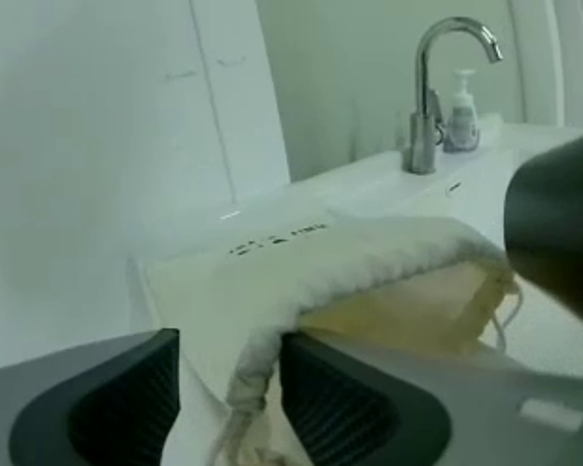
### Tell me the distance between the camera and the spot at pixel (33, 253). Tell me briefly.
283 mm, roughly.

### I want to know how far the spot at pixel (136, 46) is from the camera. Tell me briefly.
Roughly 268 mm.

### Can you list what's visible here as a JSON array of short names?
["faucet", "pump bottle", "sink", "cloth bag with drawstring", "gripper fingers", "wall"]

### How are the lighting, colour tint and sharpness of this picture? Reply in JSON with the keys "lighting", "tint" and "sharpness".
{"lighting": "dim and soft", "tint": "greenish", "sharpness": "somewhat blurry"}

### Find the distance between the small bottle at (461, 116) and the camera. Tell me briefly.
Looks like 541 mm.

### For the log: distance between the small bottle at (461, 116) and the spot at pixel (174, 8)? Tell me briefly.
roughly 572 mm

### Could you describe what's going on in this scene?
A gripper with dark fingertips is at the gathered edge of a pale cloth bag with a drawstring and some dark printing on it. Behind the bag is a white sink area with a curved chrome faucet and a pump bottle beside it. The walls around it are pale and plain.

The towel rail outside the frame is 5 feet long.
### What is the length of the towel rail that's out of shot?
The towel rail is 5 feet long.

